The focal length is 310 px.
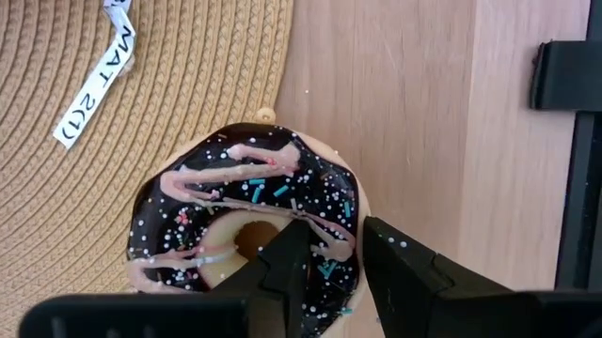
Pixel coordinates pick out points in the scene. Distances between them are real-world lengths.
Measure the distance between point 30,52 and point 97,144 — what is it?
41mm

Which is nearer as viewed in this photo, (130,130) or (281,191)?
(281,191)

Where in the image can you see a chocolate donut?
(235,203)

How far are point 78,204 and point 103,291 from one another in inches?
1.62

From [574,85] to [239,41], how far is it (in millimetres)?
131

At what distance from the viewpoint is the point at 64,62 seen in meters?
0.117

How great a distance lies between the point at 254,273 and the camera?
66 mm

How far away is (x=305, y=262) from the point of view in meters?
0.088

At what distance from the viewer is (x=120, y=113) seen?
12.1cm

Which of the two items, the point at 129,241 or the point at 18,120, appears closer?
the point at 129,241

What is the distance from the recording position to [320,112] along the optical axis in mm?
125

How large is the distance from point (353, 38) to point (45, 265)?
0.168 meters

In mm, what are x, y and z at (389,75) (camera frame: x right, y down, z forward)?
(35, -39, 122)

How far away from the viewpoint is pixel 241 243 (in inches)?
4.45

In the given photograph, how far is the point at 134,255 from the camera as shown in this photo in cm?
9.6

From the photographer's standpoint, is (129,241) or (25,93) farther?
(25,93)

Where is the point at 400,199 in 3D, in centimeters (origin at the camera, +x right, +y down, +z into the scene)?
(4.1, 1.2, 13.0)

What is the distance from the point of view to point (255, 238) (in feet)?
0.373
